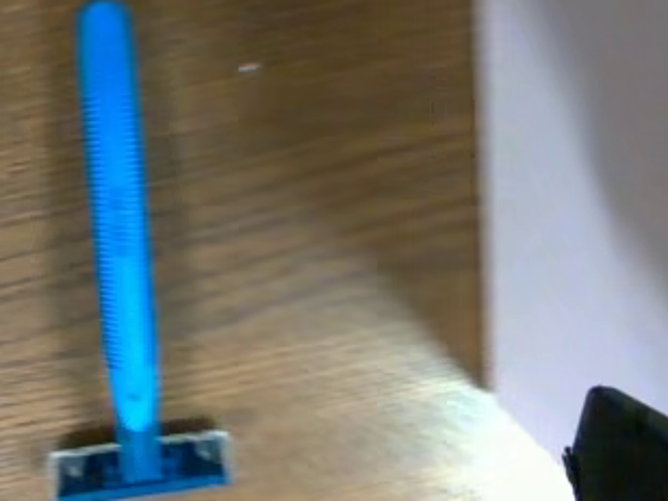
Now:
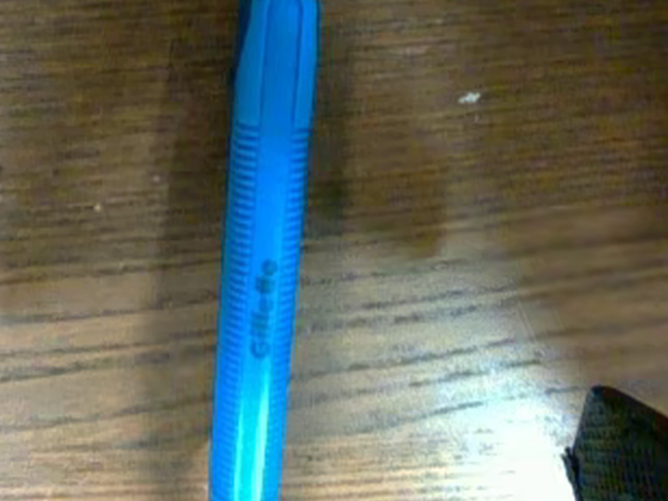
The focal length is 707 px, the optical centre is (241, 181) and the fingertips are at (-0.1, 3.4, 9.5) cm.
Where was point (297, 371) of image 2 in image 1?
[163, 289]
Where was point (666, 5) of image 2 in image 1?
out of view
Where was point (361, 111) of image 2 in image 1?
[176, 86]
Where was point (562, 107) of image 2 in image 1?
[314, 67]
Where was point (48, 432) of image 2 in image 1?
out of view
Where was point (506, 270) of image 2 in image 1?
[302, 188]
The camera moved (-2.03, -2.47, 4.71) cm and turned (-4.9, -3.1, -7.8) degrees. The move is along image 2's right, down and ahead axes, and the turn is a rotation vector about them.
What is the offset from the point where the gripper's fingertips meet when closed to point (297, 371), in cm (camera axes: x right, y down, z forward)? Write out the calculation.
Match in image 1: (163, 289)
Lens distortion: small
Corrected for the turn = (163, 289) rotated by (4.9, 3.1, 7.8) degrees = (192, 219)
Shift in y = 219 - 371 = -152 px
Pixels from centre = 219 - 181 = 38 px
Depth = (focal length * move down - pixels from centre * move ahead) / shift = (707 * (-2.47) - 38 * 4.71) / (-152) = (-1746.29 - 178.98) / (-152) = -1925.27 / (-152) = 12.7 cm
Right of the camera = (x - centre x) * depth / focal length = (297 - 241) * 12.7 / 707 = 1.0 cm
Down from the camera = (y - centre y) * depth / focal length = (371 - 181) * 12.7 / 707 = 3.4 cm
From the fingertips = (right, down, depth) - fingertips = (1.0, 3.4, 12.7) - (-0.1, 3.4, 9.5) = (1.1, 0.0, 3.2) cm
Between the fingers? no
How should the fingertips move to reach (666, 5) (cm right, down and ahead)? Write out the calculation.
Match in image 1: out of view, so can't triangulate
Estimated depth ≈ 10.4 cm
Right of the camera = (x - centre x) * depth / focal length = (666 - 241) * 10.4 / 707 = 6.3 cm
Down from the camera = (y - centre y) * depth / focal length = (5 - 181) * 10.4 / 707 = -2.6 cm
From the fingertips = (right, down, depth) - fingertips = (6.3, -2.6, 10.4) - (-0.1, 3.4, 9.5) = (6.4, -6.0, 0.9) cm
Between the fingers? no
